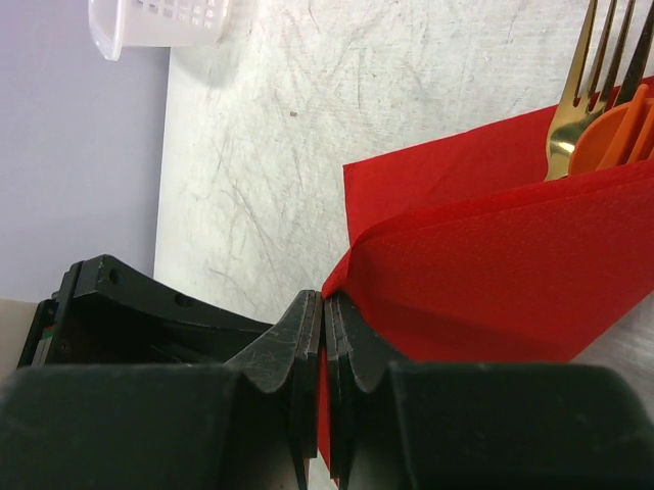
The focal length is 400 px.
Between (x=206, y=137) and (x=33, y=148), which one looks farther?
(x=33, y=148)

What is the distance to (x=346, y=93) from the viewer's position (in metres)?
0.255

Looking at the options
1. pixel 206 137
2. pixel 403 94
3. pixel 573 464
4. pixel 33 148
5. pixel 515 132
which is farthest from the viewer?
pixel 33 148

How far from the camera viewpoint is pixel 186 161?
52.8 cm

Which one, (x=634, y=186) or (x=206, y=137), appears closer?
(x=634, y=186)

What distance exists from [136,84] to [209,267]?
13.65 inches

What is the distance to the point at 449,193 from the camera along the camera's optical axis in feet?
0.621

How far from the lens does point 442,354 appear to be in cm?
15.0

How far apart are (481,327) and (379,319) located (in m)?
0.035

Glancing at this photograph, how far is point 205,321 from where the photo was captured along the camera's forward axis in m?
0.190

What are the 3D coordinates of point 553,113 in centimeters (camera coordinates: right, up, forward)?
(8.7, 5.0, 15.2)

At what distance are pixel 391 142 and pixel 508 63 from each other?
7.1 centimetres

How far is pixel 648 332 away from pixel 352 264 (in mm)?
98

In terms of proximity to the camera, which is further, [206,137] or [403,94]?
[206,137]

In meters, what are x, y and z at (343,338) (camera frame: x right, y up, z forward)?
(0.004, -0.022, 0.095)

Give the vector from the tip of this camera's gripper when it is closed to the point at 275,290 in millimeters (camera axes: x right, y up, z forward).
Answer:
(-38, -20, 184)

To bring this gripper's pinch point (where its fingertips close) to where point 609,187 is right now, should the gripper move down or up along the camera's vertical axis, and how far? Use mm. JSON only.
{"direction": "up", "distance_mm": 34}

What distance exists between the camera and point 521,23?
0.533ft

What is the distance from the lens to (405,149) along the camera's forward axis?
0.701 feet

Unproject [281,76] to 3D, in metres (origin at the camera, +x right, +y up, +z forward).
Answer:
(-0.035, 0.135, 0.323)

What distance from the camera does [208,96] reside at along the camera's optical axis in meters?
0.460

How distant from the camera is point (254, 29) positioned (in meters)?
0.362

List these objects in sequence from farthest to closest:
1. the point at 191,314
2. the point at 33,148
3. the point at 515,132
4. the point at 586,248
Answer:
the point at 33,148 → the point at 191,314 → the point at 515,132 → the point at 586,248

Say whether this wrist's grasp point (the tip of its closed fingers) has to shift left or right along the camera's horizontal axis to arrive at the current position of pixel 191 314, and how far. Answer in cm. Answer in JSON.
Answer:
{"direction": "left", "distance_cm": 6.0}

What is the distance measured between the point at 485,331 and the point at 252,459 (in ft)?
0.381

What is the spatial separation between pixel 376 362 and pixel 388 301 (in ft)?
0.210

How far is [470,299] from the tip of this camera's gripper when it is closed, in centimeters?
5.4
